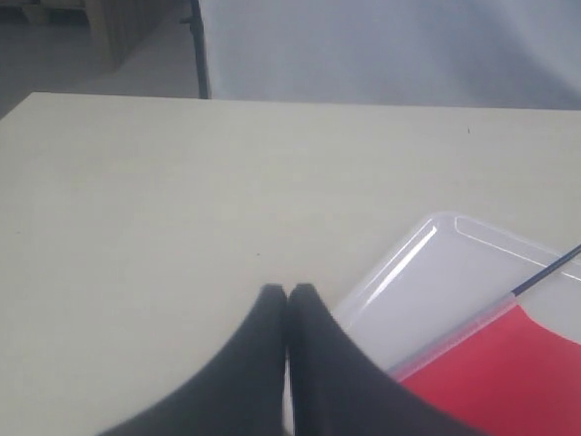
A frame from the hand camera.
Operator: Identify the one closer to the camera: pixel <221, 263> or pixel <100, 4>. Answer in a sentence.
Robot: When pixel <221, 263> and pixel <100, 4> are compared by distance to the camera, the closer is pixel <221, 263>.
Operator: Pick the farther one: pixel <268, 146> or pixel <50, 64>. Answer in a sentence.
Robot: Seen from the camera, of pixel <268, 146> and pixel <50, 64> the further one is pixel <50, 64>.
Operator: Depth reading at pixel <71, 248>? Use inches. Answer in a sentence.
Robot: The distance from the camera to pixel <71, 248> is 16.2 inches.
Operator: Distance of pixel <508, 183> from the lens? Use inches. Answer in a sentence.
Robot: By my estimate, pixel <508, 183> is 20.0 inches from the camera.
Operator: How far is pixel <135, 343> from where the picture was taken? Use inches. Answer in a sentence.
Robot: From where the picture was taken, pixel <135, 343> is about 13.2 inches away.
